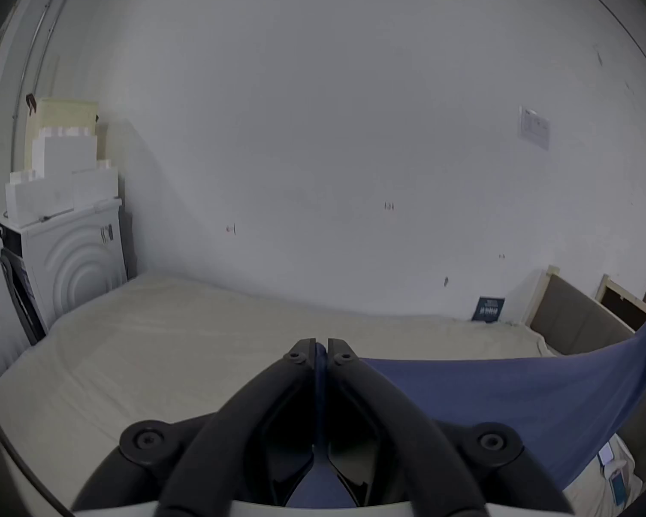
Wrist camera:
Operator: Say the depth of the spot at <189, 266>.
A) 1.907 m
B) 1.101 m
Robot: B
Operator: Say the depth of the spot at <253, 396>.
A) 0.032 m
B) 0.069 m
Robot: B
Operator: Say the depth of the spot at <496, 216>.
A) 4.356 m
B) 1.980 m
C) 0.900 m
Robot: C
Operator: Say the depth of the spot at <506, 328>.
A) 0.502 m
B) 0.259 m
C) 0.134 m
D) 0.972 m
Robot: D
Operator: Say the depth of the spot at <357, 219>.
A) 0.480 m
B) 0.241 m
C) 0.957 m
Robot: C
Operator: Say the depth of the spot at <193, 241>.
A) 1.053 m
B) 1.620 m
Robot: A
